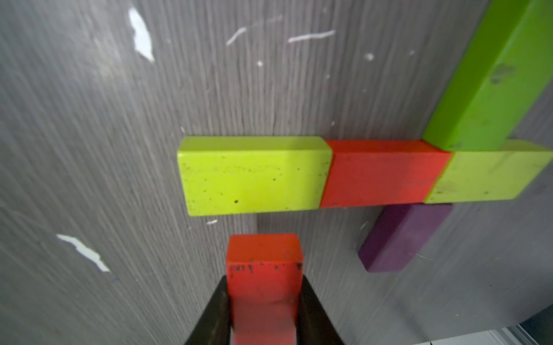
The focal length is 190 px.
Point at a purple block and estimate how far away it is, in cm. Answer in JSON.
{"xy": [403, 239], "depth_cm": 11.2}
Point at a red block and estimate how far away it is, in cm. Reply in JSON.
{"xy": [263, 259], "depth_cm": 6.8}
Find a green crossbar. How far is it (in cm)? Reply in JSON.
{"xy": [490, 86], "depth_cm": 7.0}
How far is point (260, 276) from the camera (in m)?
0.070
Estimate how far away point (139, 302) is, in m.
0.134
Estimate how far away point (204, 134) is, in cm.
8.0
